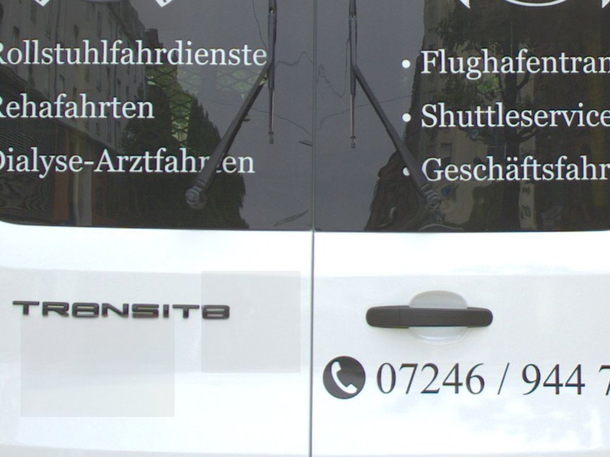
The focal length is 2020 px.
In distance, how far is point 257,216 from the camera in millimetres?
3842

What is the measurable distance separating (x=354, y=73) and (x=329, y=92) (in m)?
0.21

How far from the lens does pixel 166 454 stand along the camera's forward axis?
378 centimetres

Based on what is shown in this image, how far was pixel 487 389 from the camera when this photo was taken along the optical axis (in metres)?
3.76

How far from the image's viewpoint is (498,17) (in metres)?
3.79

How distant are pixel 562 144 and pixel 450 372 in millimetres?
477

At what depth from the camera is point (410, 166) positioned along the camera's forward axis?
3.82 meters

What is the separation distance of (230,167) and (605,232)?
728mm

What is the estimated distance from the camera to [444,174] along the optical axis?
3.81 meters

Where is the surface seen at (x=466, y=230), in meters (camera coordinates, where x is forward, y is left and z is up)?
(3.79, -0.30, 0.00)

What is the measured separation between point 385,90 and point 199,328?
0.57 meters

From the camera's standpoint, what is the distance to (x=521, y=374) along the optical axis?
147 inches

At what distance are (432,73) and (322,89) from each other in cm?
24

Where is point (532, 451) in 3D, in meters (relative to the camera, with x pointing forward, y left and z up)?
(3.77, -0.42, -0.41)

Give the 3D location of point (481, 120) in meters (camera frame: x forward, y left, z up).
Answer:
(3.77, -0.33, 0.20)

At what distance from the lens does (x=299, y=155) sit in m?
3.76

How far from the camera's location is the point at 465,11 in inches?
150

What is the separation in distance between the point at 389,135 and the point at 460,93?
156 millimetres
